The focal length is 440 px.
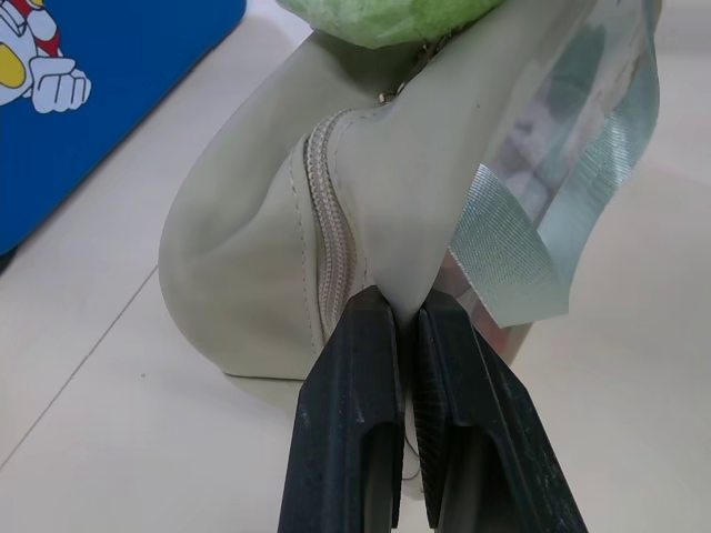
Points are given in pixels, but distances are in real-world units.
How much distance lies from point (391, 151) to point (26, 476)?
263 mm

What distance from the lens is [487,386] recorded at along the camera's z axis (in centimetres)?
6.5

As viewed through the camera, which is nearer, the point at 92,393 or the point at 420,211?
the point at 420,211

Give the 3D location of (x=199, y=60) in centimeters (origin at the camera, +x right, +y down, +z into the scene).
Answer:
(-14.6, -19.4, 40.5)

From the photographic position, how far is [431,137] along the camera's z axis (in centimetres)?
8.6

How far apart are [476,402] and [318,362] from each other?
0.024 metres

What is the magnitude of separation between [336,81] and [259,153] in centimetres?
3.0

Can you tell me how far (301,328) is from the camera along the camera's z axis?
122mm

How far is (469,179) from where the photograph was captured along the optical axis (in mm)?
87

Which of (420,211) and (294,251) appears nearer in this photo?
(420,211)

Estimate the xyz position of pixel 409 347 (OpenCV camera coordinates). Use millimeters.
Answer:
(11, 16, 86)

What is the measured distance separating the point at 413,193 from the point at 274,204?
0.113 ft

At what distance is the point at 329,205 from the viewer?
9.6 cm

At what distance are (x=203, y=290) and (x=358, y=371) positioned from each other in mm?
66

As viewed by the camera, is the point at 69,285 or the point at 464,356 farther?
the point at 69,285

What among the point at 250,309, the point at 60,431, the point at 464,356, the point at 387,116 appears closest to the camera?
the point at 464,356

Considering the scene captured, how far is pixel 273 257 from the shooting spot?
106 mm

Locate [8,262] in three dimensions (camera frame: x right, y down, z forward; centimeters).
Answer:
(-25.7, -0.4, 32.0)

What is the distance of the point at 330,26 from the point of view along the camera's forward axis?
107mm

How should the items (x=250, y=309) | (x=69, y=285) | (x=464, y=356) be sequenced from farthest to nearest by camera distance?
(x=69, y=285)
(x=250, y=309)
(x=464, y=356)

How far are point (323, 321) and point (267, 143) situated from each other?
0.157 ft

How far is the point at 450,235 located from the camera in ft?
0.272

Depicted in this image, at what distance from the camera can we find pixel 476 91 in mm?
91
